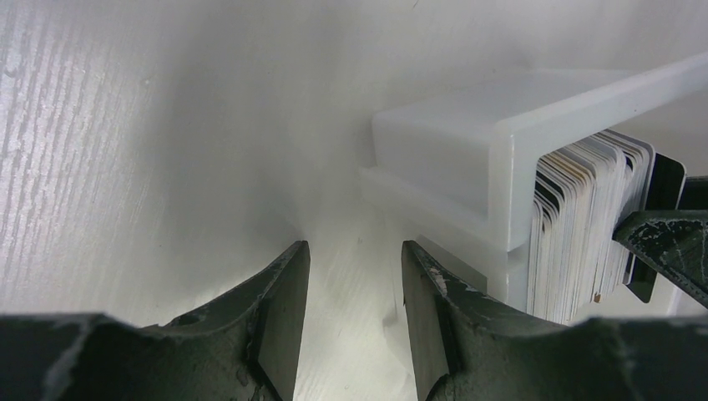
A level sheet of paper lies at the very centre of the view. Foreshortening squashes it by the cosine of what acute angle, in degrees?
~35 deg.
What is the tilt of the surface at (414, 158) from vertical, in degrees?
~6 deg.
